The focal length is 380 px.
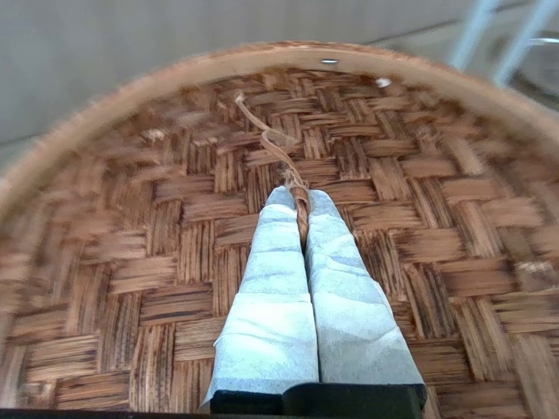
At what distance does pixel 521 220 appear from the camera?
15.5 centimetres

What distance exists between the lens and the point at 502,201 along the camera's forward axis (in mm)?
160

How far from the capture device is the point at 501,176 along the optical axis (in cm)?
16.4

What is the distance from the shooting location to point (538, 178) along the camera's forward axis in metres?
0.16
